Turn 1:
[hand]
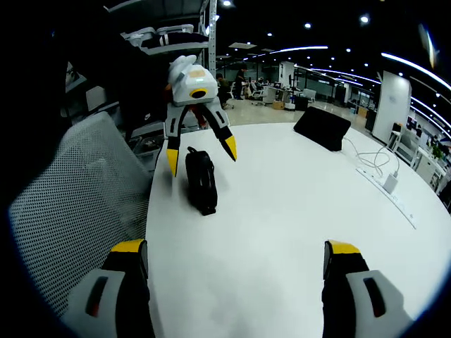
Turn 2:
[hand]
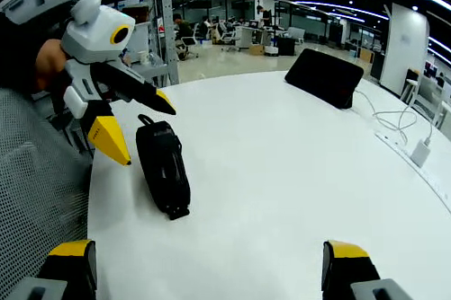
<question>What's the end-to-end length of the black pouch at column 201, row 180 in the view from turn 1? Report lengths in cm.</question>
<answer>10.9 cm</answer>
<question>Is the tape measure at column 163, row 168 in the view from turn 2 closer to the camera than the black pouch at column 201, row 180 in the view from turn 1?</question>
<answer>Yep</answer>
